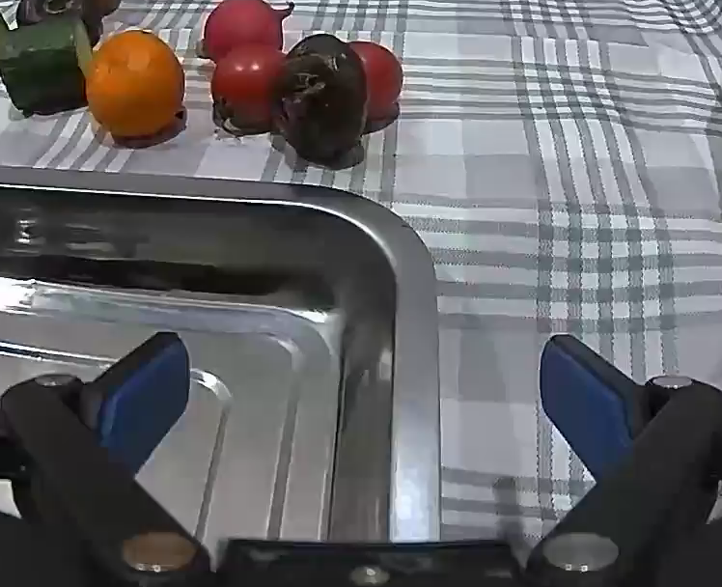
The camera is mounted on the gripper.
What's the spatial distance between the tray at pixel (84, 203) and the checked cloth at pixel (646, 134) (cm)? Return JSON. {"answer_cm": 21.8}
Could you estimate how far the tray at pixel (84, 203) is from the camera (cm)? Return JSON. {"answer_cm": 23.2}
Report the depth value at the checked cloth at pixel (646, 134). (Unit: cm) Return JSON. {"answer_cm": 27.5}
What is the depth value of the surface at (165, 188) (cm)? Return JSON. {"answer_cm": 23.2}
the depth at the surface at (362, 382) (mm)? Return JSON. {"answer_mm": 208}
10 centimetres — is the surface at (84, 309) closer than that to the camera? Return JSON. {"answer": false}
